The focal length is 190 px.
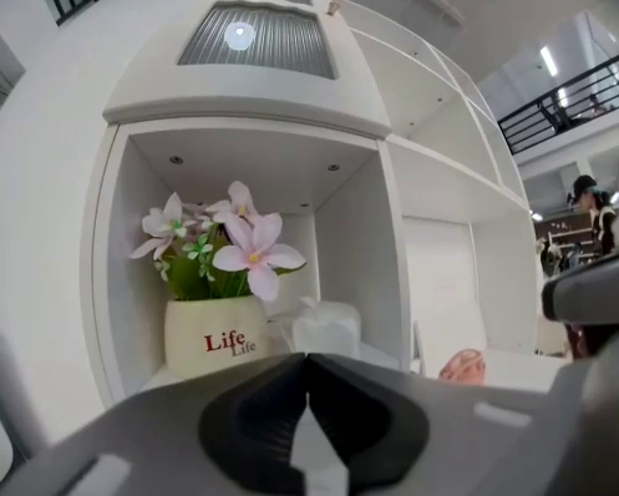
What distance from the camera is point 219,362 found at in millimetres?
149

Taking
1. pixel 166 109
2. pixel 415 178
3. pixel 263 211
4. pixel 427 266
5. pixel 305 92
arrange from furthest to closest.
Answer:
pixel 427 266
pixel 263 211
pixel 415 178
pixel 305 92
pixel 166 109

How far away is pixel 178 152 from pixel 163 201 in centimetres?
7.0

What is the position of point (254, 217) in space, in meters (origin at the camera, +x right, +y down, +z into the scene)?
(-0.050, -0.028, 0.166)

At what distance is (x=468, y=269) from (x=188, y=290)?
868 mm

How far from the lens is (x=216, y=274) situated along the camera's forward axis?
0.166 metres

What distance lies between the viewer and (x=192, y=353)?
0.464 feet

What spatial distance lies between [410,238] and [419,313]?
221 millimetres

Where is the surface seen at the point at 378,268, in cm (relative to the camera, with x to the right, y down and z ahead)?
(7.8, 2.3, 20.7)

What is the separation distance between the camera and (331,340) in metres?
0.158

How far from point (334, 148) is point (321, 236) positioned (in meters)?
0.191

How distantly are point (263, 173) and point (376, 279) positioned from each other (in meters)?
0.189

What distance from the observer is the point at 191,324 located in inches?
5.84

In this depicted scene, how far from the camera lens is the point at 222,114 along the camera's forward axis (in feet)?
0.468

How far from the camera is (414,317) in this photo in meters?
0.483

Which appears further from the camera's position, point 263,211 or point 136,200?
point 263,211

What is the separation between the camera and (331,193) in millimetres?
307

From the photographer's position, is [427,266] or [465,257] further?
[465,257]

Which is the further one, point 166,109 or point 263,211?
point 263,211

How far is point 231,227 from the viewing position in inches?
5.28

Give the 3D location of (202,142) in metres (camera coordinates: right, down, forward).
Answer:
(-0.102, -0.104, 0.155)

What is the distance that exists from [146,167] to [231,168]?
0.310ft

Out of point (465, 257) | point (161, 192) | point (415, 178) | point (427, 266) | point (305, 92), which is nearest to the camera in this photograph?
point (305, 92)
